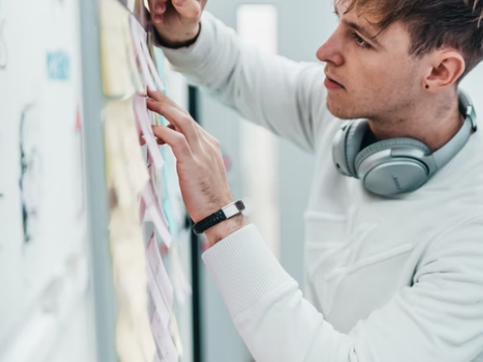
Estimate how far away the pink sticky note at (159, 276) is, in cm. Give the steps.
Opposite edges: (147, 241), (170, 310)
Real size: about 7.3 cm
Apparent size = sqrt((170 - 147)^2 + (310 - 241)^2) = 73 px
Focal length: about 600 px
Distance from the camera = focal length * real size / apparent size = 600 * 7.3 / 73 = 60.0 cm
